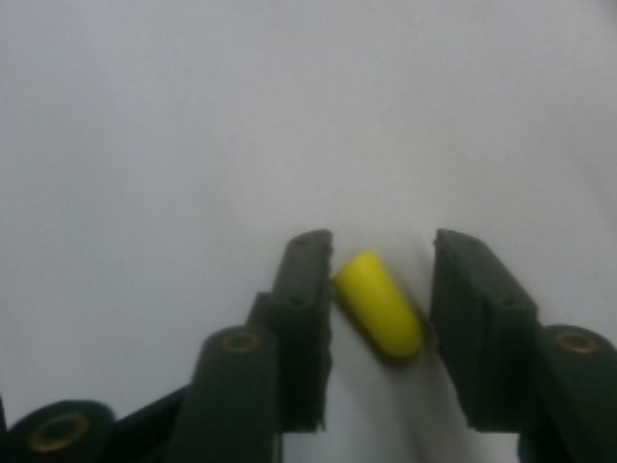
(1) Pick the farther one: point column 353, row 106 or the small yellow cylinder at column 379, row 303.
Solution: point column 353, row 106
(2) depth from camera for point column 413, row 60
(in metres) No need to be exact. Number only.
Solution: 0.13
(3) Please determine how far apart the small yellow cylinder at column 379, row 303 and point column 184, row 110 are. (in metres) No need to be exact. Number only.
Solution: 0.08
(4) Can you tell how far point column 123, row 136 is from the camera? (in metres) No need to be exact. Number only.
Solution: 0.13
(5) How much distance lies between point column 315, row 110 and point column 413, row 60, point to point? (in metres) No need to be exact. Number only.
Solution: 0.03
